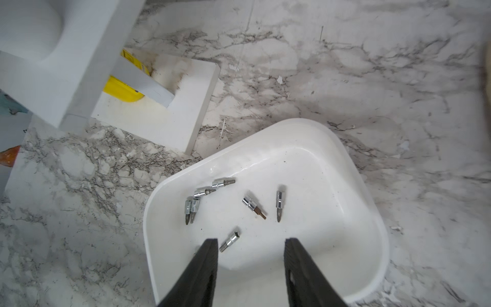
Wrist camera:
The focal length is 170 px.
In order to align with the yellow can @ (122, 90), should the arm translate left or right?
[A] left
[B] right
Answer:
A
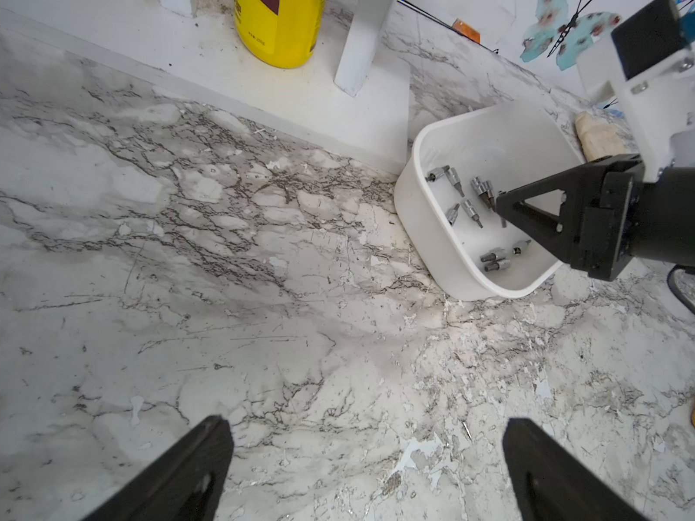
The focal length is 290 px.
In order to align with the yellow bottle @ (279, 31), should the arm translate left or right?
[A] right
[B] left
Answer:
B
